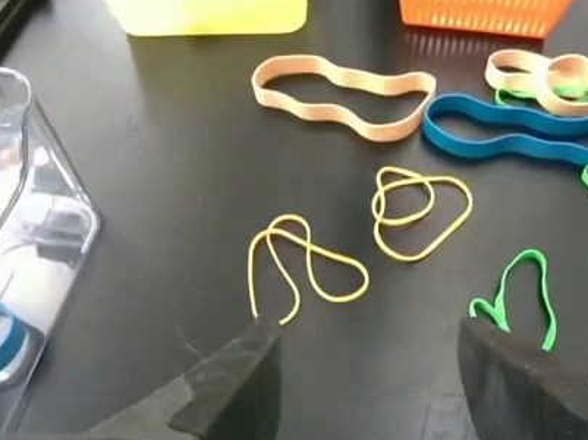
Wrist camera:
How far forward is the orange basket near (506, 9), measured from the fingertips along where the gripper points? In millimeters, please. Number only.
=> 342
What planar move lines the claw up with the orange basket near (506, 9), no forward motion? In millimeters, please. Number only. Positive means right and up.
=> 136, 113
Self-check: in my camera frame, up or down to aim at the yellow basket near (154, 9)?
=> up
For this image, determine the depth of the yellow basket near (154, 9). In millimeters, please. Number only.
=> 411
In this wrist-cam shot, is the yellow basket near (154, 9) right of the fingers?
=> No.
